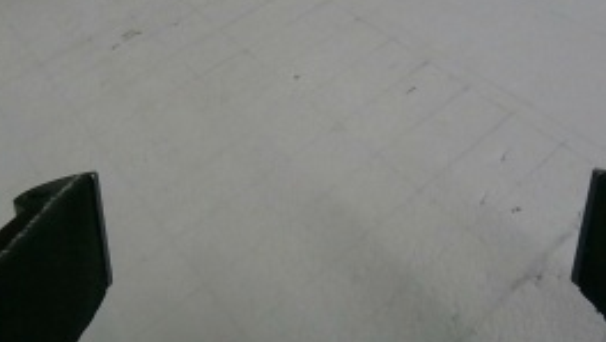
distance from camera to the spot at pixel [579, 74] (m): 0.187
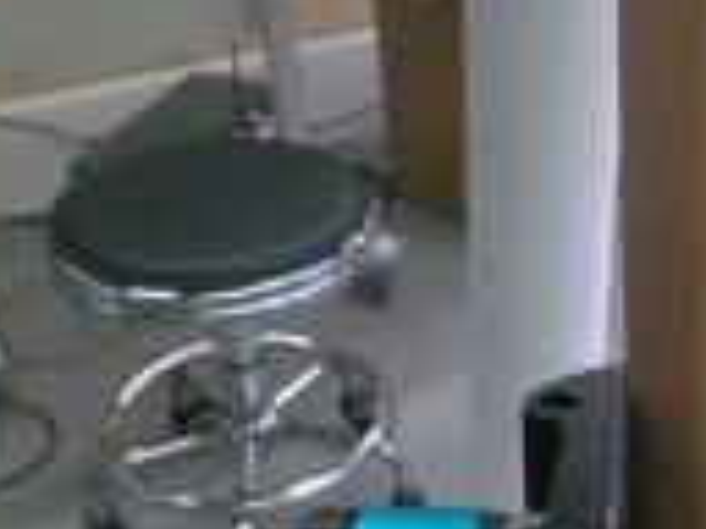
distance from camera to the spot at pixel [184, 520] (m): 1.584
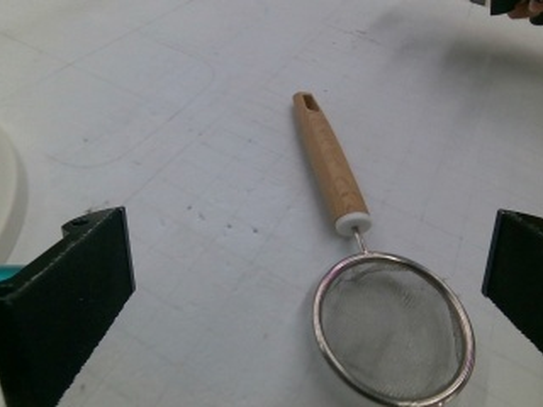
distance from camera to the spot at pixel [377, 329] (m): 0.173
